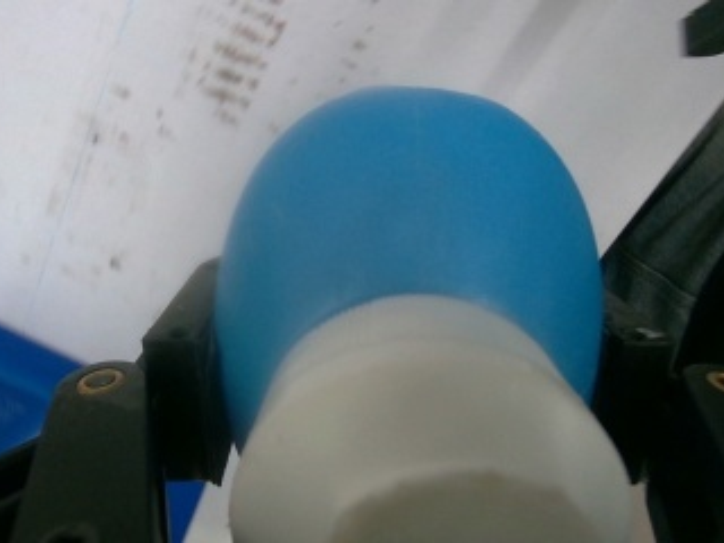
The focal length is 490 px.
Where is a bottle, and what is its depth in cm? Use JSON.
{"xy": [410, 292], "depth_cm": 7.0}
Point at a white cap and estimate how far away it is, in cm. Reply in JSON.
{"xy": [428, 440], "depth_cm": 4.9}
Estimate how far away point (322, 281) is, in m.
0.075
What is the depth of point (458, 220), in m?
0.074
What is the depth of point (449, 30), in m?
0.254
